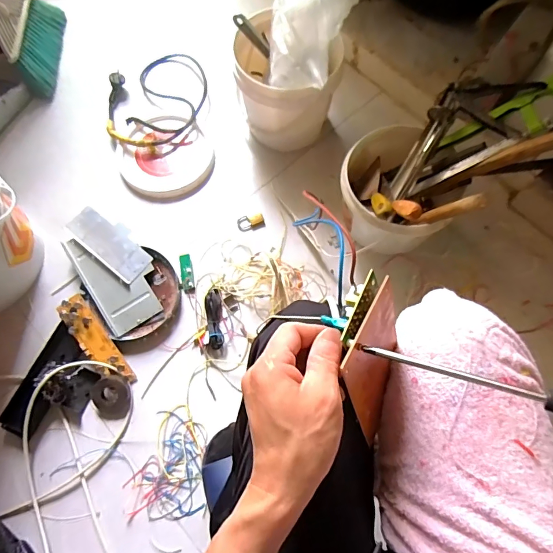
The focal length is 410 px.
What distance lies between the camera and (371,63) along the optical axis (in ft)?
3.279

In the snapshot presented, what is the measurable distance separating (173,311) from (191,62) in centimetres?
64.8

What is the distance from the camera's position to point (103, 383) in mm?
787

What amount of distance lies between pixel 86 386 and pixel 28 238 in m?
0.332

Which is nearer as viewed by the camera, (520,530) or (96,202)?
(520,530)

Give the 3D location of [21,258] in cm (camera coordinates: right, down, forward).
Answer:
(-51.3, -3.7, 82.6)

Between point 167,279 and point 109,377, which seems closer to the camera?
point 109,377

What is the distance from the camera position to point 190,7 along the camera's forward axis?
1.084 metres

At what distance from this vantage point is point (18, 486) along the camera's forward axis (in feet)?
2.410

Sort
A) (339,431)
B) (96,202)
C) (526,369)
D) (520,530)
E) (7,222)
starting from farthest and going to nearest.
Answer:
(96,202) → (7,222) → (526,369) → (520,530) → (339,431)

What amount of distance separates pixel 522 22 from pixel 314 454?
814 mm

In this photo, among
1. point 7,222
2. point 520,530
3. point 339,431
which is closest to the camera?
point 339,431

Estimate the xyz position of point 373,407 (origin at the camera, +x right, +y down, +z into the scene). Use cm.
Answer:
(9.6, 13.0, 40.9)

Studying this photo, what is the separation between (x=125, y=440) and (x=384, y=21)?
3.598 feet

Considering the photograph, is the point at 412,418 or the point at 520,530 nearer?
the point at 520,530

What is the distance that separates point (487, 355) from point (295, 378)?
0.656 ft

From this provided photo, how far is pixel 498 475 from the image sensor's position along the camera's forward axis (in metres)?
0.345

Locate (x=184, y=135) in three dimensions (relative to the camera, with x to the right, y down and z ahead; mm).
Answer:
(-218, -336, 974)

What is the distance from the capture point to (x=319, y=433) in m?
0.276

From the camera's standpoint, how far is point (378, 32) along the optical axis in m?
0.980

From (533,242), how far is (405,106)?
433 mm

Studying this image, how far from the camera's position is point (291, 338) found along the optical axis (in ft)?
1.031

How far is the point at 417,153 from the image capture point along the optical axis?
787 millimetres
